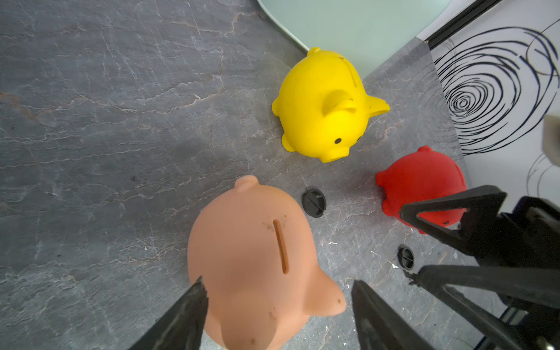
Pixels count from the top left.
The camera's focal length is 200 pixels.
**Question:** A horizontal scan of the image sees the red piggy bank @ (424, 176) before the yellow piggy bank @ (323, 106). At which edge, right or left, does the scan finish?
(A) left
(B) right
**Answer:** (A)

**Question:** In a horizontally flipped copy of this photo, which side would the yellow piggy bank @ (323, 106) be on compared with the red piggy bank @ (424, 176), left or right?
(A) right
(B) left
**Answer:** (A)

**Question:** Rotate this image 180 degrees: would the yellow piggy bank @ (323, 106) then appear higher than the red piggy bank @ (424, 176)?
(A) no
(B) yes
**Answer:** (A)

